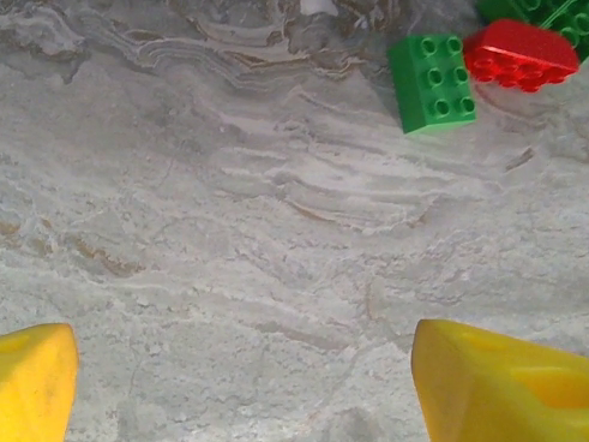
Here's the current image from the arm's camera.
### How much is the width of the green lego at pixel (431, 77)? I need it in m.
Roughly 0.036 m.

